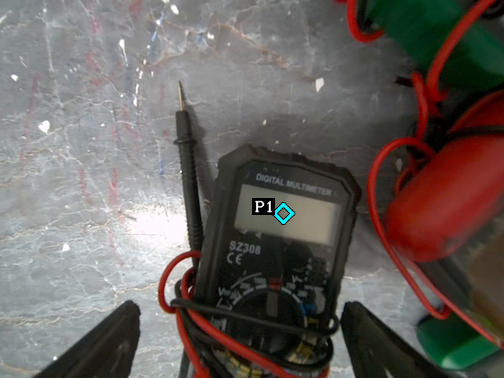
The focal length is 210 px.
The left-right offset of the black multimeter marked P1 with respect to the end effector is 15 millimeters right.
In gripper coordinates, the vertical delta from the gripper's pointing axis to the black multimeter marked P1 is 43 millimeters up.
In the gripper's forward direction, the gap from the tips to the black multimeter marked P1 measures 9 millimeters.
